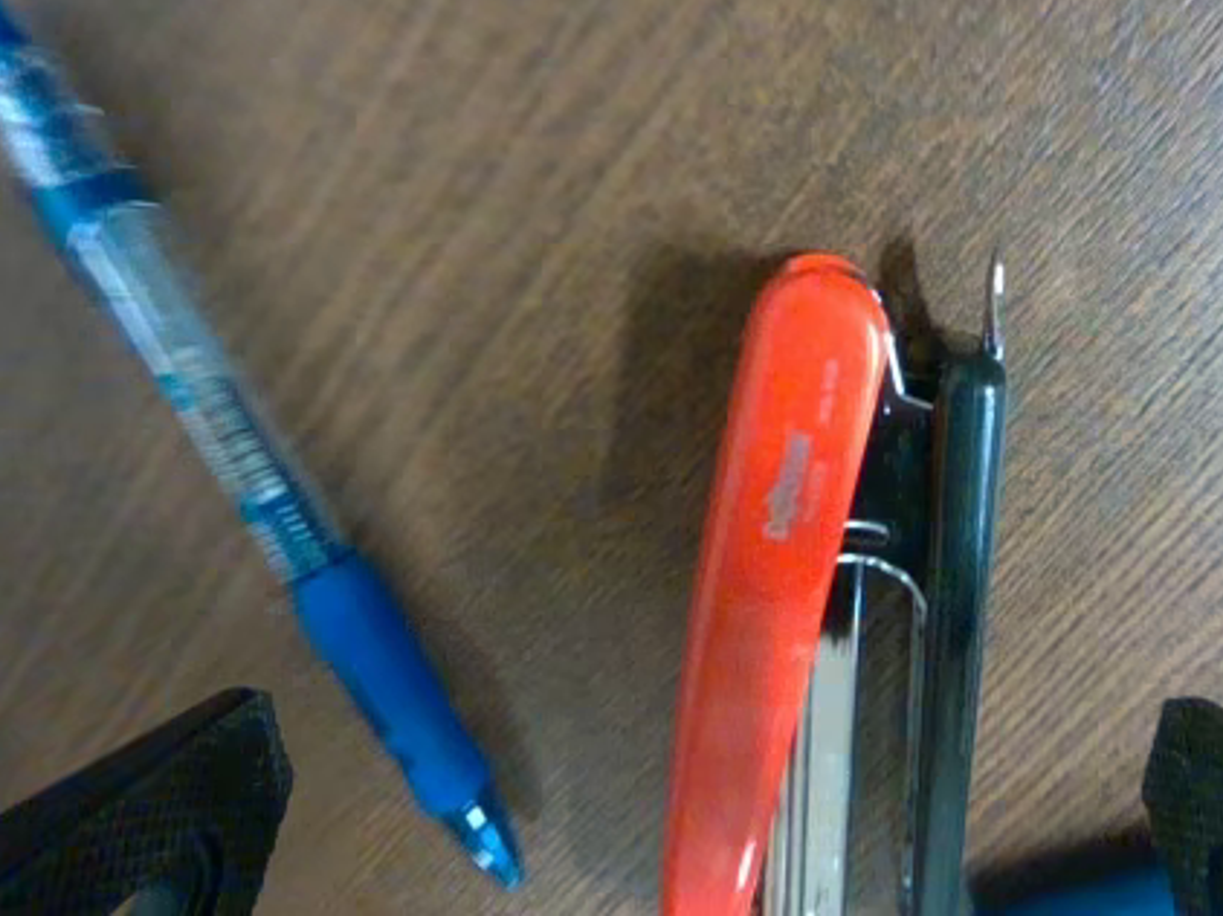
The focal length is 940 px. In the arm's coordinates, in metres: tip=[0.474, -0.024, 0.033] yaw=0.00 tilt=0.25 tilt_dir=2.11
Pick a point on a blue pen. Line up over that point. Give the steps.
Blue pen: pixel (99, 215)
Spot straight below the gripper: (739, 645)
Offset right in the picture: about -0.088 m
Offset up in the picture: about 0.050 m
Picture right, in the arm's axes = (cos(yaw), sin(yaw)) = (cos(0.00), sin(0.00)) = (1.000, 0.000)
Picture up, in the arm's axes = (-sin(yaw), cos(yaw)) = (0.000, 1.000)
Move = offset right * picture right + offset up * picture up = -0.088 * (1.000, 0.000) + 0.050 * (0.000, 1.000) = (-0.088, 0.050) m
Target = tip + move = (0.474, -0.024) + (-0.088, 0.050) = (0.386, 0.026) m
Distance to move = sqrt((-0.088)^2 + 0.050^2) = 0.101 m
Lined up to begin with (within 0.02 m)? 0.101 >= 0.02, so no
